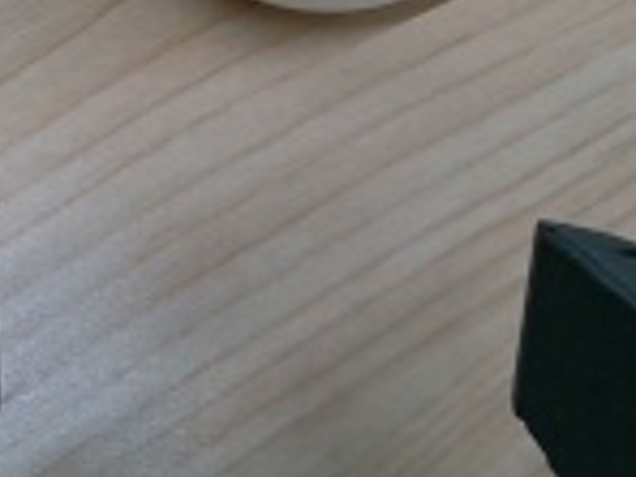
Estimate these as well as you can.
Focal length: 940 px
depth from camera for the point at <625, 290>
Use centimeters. 8.7 cm, roughly.
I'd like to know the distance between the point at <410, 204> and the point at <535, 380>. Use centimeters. 4.9 cm
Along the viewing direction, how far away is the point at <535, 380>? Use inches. It's roughly 4.0 in from the lens.
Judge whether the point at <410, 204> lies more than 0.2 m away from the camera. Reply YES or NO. NO
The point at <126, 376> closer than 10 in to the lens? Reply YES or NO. YES
